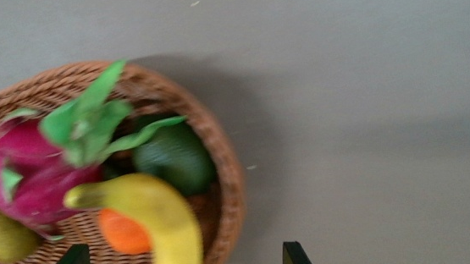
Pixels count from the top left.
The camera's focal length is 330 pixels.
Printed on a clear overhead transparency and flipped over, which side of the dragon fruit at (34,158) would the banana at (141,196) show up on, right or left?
left
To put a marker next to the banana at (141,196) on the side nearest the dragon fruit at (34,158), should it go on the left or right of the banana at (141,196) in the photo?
left
